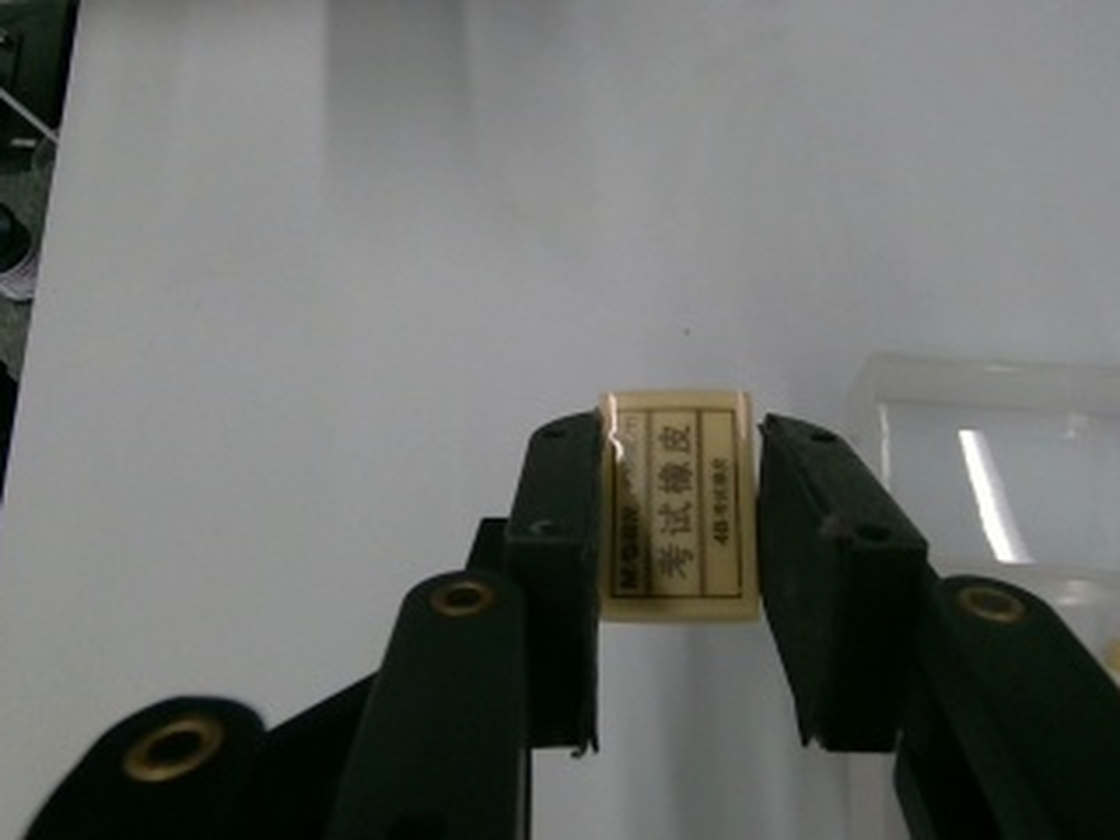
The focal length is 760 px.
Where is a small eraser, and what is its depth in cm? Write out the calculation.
Location: (680, 575)
Edge pixels: (679, 393), (679, 621)
Span in the image = 621 − 393 = 228 px
Actual span ≈ 2.7 cm
Distance = focal length × actual span / span in the image = 760 × 2.7 / 228 = 9.0 cm
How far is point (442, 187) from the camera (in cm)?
20.0
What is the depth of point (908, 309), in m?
0.18
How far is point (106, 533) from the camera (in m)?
0.17
